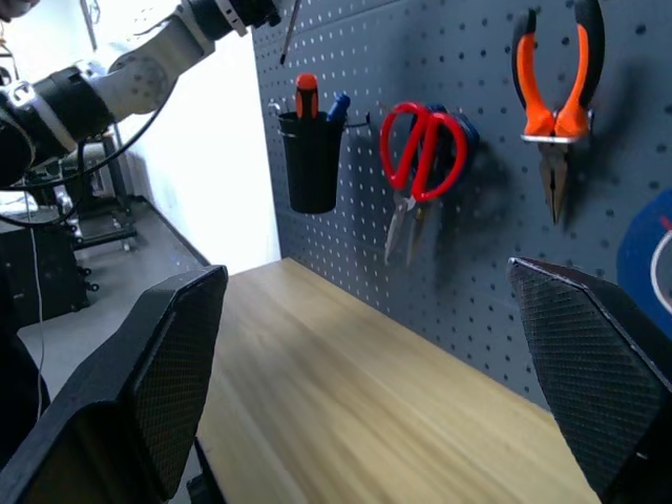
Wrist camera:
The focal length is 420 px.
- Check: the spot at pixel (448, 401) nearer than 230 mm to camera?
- nope
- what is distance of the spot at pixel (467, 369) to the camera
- 468 mm
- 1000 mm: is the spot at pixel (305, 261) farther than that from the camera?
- nope
